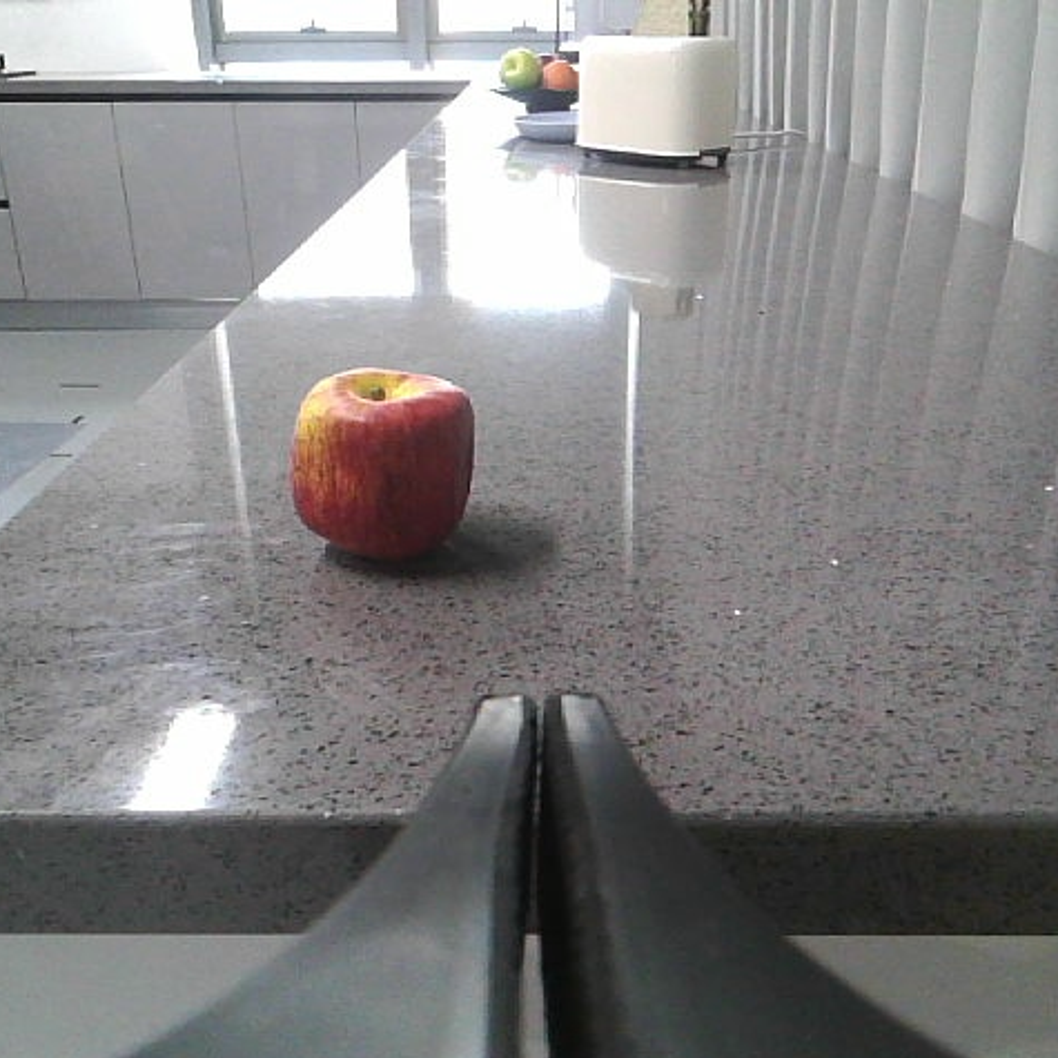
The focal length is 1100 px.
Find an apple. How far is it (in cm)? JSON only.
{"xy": [384, 459], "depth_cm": 39.2}
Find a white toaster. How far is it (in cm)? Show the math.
Pixel: (655, 94)
Edges: (579, 97), (735, 101)
Apparent span = √((735 − 579)² + (101 − 97)²) = 156 px
Physical span ≈ 22.1 cm
Depth = focal length × physical span ÷ apparent span = 1100 × 22.1 ÷ 156 = 155.8 cm
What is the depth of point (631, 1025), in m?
0.066
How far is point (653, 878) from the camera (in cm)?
8.3
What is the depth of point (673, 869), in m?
0.084
